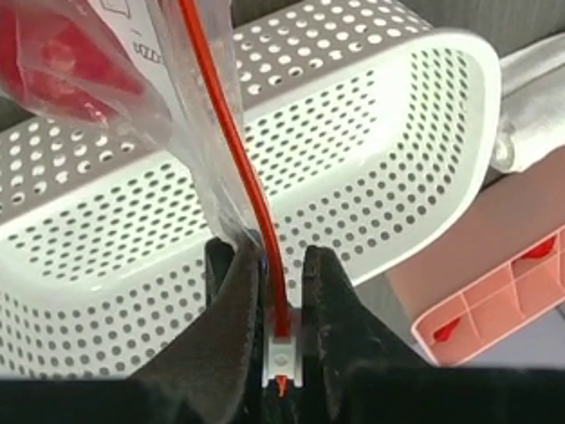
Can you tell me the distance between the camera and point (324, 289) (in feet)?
0.378

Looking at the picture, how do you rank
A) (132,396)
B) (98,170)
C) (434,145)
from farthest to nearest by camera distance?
(434,145) > (98,170) > (132,396)

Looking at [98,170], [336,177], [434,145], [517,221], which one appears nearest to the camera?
[98,170]

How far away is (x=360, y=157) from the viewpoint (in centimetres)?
56.6

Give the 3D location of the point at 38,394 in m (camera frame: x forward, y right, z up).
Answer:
(0.035, -0.012, -0.009)

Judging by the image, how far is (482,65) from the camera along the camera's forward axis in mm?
402

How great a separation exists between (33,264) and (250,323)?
1.396ft

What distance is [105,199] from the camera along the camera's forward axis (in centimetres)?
47.3

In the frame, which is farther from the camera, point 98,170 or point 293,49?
point 293,49

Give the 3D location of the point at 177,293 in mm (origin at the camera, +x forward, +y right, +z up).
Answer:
(549, -79, -61)

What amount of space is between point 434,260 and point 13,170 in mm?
449

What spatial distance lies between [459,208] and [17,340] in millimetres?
323

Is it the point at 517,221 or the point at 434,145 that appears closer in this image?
the point at 434,145

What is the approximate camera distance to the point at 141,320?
0.542m

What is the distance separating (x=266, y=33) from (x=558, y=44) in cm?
28.2

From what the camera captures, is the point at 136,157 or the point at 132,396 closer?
the point at 132,396

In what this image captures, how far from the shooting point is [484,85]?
0.418 m

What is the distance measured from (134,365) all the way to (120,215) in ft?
0.379

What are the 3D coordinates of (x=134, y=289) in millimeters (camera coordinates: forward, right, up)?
(550, -113, -59)

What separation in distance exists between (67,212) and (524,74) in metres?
0.362

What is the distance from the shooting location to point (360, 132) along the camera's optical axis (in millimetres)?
543

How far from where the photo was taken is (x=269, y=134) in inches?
19.55

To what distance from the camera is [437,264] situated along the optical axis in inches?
27.40
